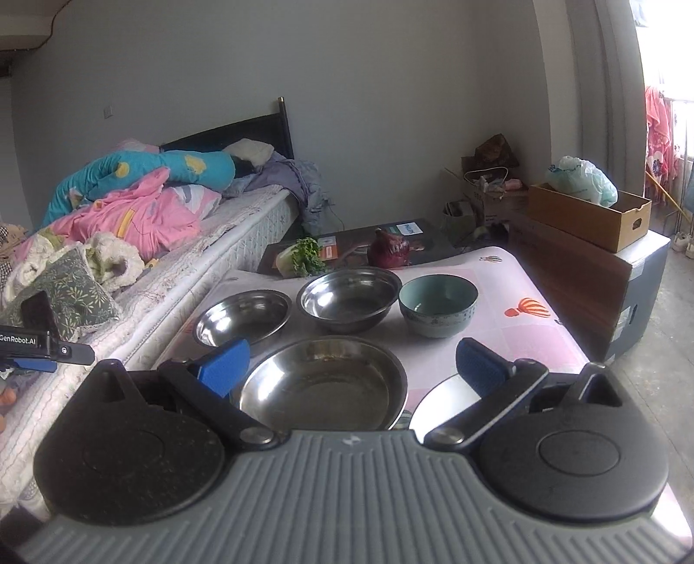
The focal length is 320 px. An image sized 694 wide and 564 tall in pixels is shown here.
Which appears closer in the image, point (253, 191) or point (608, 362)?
point (608, 362)

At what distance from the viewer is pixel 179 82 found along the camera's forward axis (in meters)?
1.707

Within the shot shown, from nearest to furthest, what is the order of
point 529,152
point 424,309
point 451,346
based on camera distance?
point 451,346
point 424,309
point 529,152

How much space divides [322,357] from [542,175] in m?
1.472

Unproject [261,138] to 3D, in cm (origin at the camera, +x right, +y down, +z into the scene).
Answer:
(-55.2, -78.0, 182.9)

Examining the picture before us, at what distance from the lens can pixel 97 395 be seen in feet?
0.204

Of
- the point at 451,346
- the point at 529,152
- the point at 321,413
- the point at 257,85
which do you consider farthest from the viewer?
the point at 257,85

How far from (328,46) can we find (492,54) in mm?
979

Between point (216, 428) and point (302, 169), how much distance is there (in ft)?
5.703

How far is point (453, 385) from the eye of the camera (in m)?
0.319

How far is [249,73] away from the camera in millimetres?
1690

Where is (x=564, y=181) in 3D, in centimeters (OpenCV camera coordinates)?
(71.8, -28.5, 90.0)

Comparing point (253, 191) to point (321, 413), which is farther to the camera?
point (253, 191)

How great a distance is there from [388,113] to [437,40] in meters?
0.572

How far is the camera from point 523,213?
1.051 m

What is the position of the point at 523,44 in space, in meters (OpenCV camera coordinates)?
(0.849, -1.091, 1.158)

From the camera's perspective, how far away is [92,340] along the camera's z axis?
0.423m

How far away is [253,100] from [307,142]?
450 millimetres

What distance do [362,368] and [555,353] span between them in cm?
26.0

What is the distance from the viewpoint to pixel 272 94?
1.749 meters

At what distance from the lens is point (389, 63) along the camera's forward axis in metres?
1.635

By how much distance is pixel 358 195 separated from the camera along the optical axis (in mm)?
1993

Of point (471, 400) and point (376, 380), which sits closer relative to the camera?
point (471, 400)
